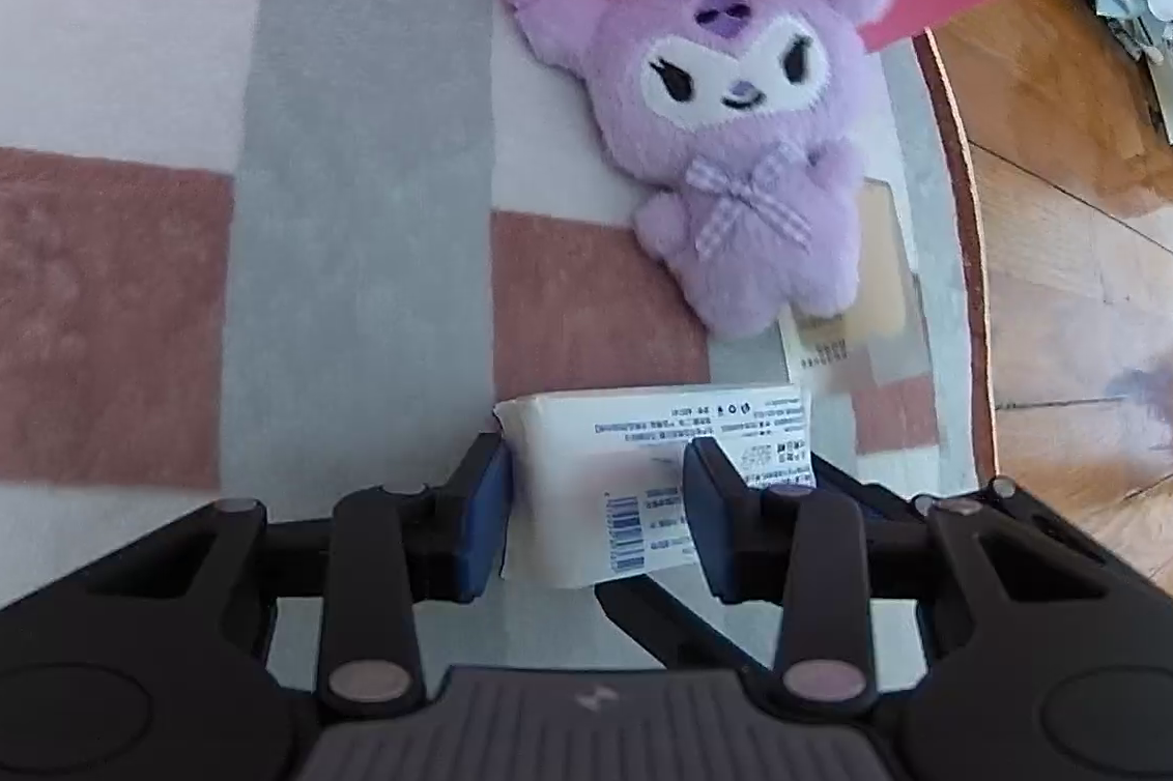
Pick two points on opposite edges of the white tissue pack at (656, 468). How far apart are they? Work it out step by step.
Physical span ~ 3.8 cm
Edge pixels: (649, 387), (665, 569)
Span in pixels = sqrt((665 - 649)**2 + (569 - 387)**2) = 183 px
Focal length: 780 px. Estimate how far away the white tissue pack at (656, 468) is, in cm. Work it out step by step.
Distance = focal length * physical span / span in pixels = 780 * 3.8 / 183 = 16.2 cm
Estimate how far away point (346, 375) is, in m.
0.161
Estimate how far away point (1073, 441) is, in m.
0.370
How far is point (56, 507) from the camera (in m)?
0.120
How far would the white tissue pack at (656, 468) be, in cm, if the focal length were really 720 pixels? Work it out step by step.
Distance = focal length * physical span / span in pixels = 720 * 3.8 / 183 = 15.0 cm
